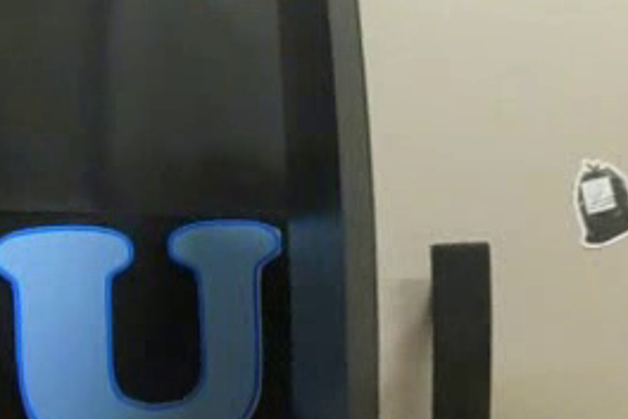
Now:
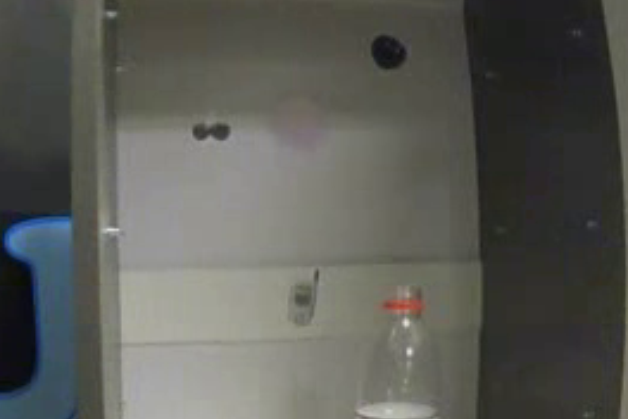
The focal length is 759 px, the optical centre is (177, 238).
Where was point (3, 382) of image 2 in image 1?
[166, 392]
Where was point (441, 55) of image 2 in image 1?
hidden
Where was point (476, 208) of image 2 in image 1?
out of view
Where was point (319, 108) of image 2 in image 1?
hidden
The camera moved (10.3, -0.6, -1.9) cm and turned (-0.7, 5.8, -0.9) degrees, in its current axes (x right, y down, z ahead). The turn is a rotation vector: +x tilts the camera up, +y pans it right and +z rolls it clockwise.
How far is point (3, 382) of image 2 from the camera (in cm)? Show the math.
In image 1: (166, 392)
Lens distortion: too large to triangulate
Estimated depth ≈ 82.6 cm
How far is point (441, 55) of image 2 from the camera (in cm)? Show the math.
In image 1: hidden, so can't triangulate
Estimated depth ≈ 73.3 cm
